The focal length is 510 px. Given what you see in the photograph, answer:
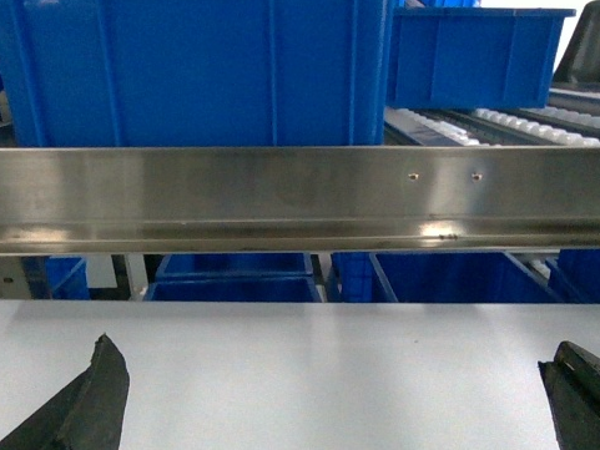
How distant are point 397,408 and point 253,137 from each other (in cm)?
26.2

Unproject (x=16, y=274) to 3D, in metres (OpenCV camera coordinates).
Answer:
(-0.384, 0.068, 0.676)

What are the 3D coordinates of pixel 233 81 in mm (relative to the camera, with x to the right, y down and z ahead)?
(-55, -119, 426)

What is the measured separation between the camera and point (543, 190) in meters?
0.47

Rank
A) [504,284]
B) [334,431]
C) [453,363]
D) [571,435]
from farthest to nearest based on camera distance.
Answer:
[504,284] → [453,363] → [334,431] → [571,435]

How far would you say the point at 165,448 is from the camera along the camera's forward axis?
1.229ft

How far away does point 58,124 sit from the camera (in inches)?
17.56

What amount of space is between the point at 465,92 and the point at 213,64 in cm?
64.6

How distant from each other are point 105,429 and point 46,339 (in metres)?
0.47

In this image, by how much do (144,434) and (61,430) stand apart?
1.152 ft

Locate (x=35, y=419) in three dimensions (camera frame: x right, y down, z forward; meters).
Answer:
(-0.041, 0.030, 0.075)

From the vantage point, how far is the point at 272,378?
44.3cm

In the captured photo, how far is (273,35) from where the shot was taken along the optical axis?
0.41 metres

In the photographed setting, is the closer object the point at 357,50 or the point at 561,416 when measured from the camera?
the point at 561,416

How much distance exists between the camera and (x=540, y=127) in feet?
2.52

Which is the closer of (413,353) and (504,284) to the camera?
(413,353)

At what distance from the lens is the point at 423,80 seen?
918mm

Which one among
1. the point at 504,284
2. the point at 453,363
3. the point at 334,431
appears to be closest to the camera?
the point at 334,431

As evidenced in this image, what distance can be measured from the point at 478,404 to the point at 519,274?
816 mm

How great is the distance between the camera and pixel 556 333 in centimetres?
50.8

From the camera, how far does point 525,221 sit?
476 mm

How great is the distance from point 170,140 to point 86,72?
0.09m

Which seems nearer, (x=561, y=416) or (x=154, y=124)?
(x=561, y=416)
